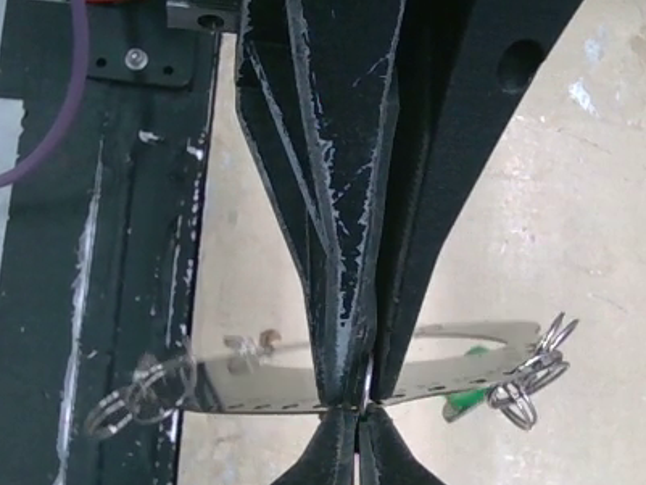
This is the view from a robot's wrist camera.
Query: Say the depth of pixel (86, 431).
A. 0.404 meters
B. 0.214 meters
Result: A
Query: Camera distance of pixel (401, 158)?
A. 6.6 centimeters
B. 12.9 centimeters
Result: B
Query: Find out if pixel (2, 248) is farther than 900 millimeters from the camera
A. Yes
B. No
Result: B
